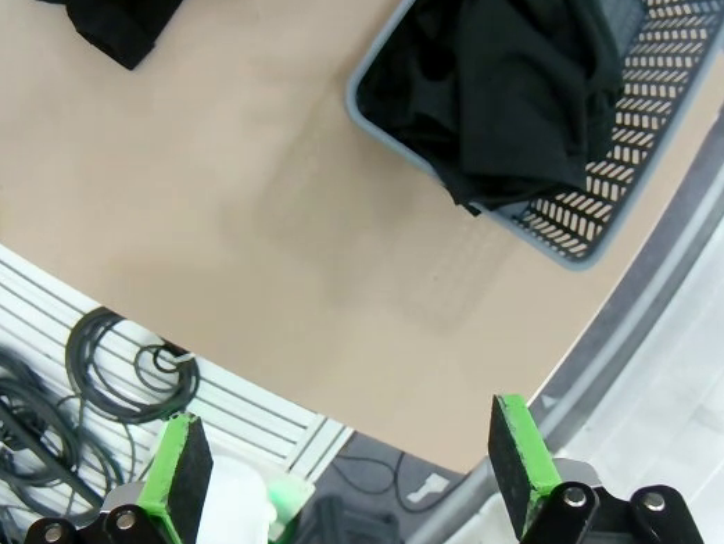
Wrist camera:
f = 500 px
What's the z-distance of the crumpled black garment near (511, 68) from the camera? 26.5 centimetres
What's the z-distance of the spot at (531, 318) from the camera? 50.4 centimetres
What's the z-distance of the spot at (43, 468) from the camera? 62.3 centimetres
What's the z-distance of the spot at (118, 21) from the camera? 33.4 centimetres
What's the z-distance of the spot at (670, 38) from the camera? 36.9 centimetres
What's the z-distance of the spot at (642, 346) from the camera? 152.0 centimetres
